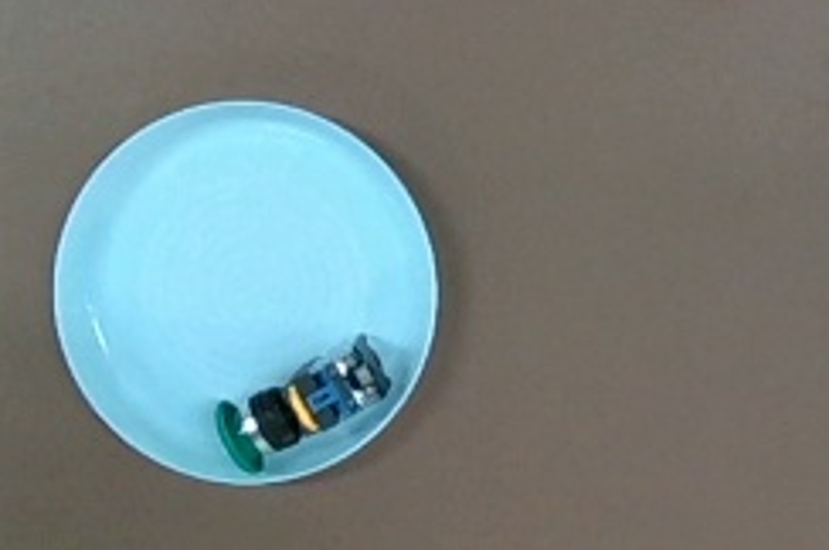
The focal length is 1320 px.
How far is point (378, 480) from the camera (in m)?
0.650
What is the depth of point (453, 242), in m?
0.646
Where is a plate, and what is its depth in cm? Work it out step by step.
Location: (246, 239)
Edges: (56, 293), (436, 293)
Apparent span = 436 - 56 = 380 px
Physical span ≈ 18.4 cm
Distance = focal length · physical span / apparent span = 1320 · 18.4 / 380 = 63.9 cm
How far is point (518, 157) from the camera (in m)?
0.644
